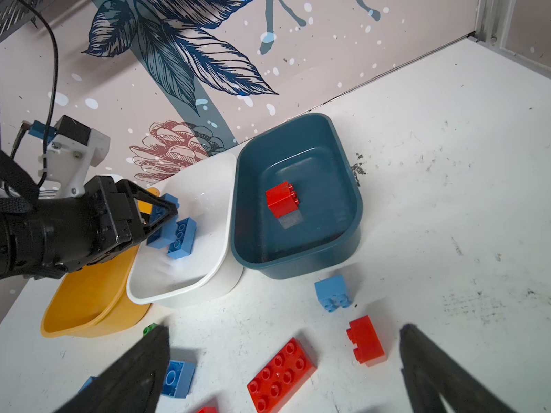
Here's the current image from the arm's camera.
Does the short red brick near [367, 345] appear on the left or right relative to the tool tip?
right

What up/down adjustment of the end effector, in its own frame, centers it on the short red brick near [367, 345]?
10.8 cm down

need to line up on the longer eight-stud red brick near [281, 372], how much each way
0.2 cm left, 15.5 cm down

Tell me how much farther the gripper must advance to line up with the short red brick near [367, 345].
around 6.6 cm

